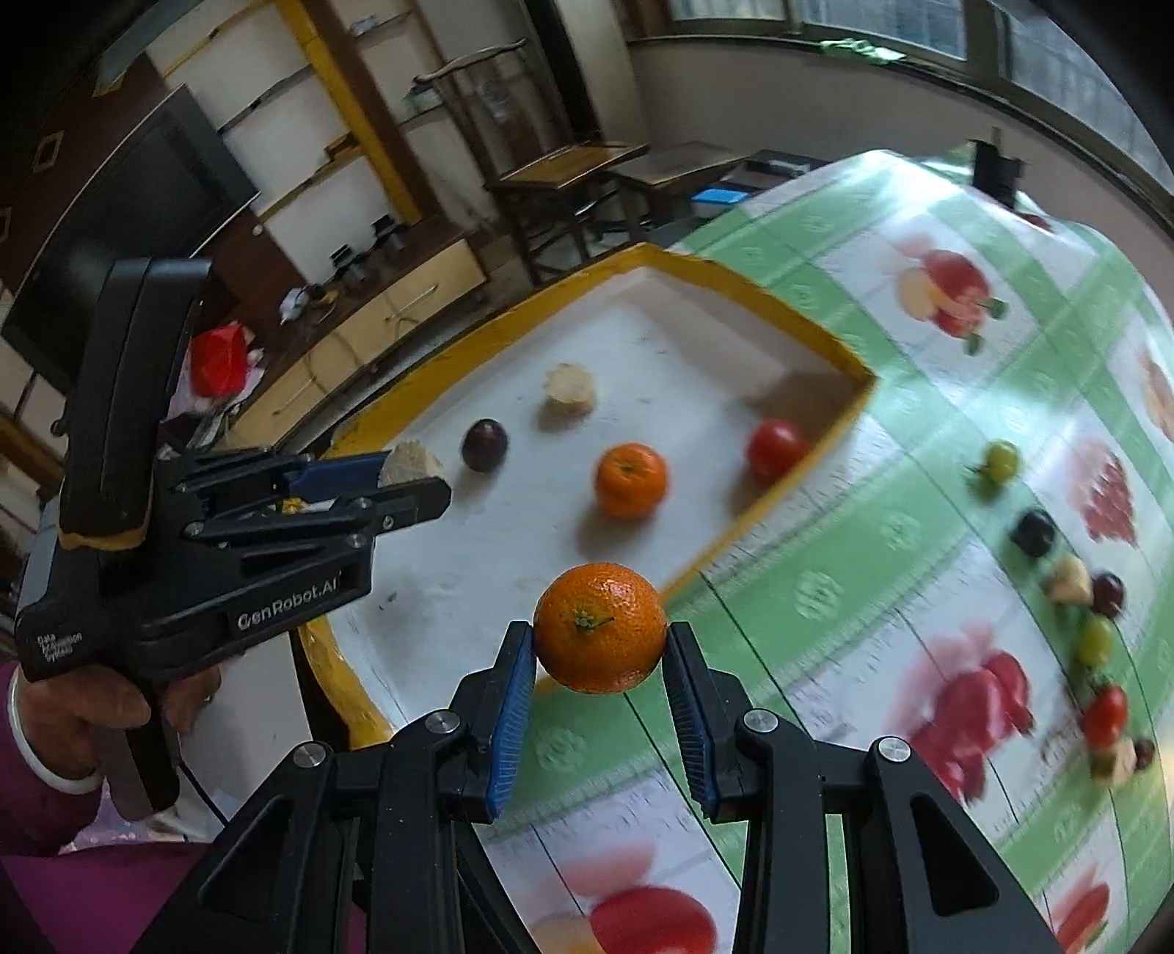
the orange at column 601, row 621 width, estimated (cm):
3.4
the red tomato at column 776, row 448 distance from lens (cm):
19.5
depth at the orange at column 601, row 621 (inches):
4.3
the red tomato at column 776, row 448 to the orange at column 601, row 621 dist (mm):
134
